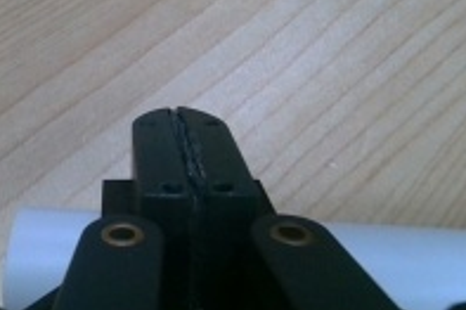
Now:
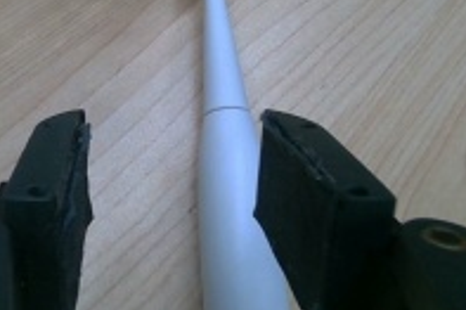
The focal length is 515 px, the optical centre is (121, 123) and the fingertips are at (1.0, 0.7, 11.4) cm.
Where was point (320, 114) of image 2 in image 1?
out of view
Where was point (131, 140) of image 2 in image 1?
[249, 72]
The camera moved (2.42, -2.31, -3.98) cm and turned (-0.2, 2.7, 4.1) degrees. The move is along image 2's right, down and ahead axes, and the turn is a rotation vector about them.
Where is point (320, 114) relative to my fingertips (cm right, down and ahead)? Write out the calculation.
Match in image 1: out of view, so can't triangulate
Depth by eye ≈ 18.9 cm
Right of the camera = (x - centre x) * depth / focal length = (320 - 121) * 18.9 / 515 = 7.3 cm
Down from the camera = (y - centre y) * depth / focal length = (114 - 123) * 18.9 / 515 = -0.3 cm
From the fingertips = (right, down, depth) - fingertips = (7.3, -0.3, 18.9) - (1.0, 0.7, 11.4) = (6.3, -1.0, 7.5) cm
Would closing now pinch that exact spot? no
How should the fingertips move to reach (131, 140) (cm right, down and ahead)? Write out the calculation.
Match in image 1: (249, 72)
Lens distortion: small
Without the rotation = (249, 72) rotated by (0.2, -2.7, -4.1) degrees = (220, 63)
Disparity in x = 220 - 131 = 89 px
Pixels from centre = 220 - 121 = 99 px
Depth = (focal length * move right - pixels from centre * move ahead) / disparity = (515 * 2.42 - 99 * (-3.98)) / 89 = (1246.3 - (-394.02)) / 89 = 1640.32 / 89 = 18.4 cm
Right of the camera = (x - centre x) * depth / focal length = (131 - 121) * 18.4 / 515 = 0.4 cm
Down from the camera = (y - centre y) * depth / focal length = (140 - 123) * 18.4 / 515 = 0.6 cm
From the fingertips = (right, down, depth) - fingertips = (0.4, 0.6, 18.4) - (1.0, 0.7, 11.4) = (-0.6, -0.1, 7.0) cm
Would closing now pinch that exact spot? no
